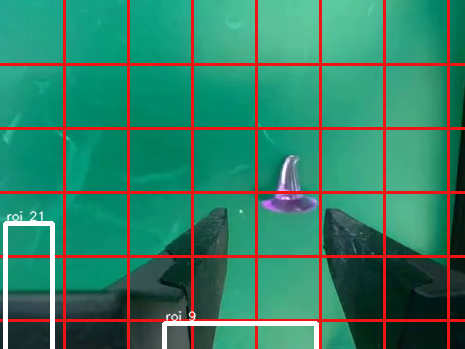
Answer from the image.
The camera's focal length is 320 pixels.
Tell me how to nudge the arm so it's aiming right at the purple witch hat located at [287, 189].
right: 0.3 centimeters, up: 0.2 centimeters
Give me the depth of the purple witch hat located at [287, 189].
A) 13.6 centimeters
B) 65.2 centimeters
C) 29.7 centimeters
A
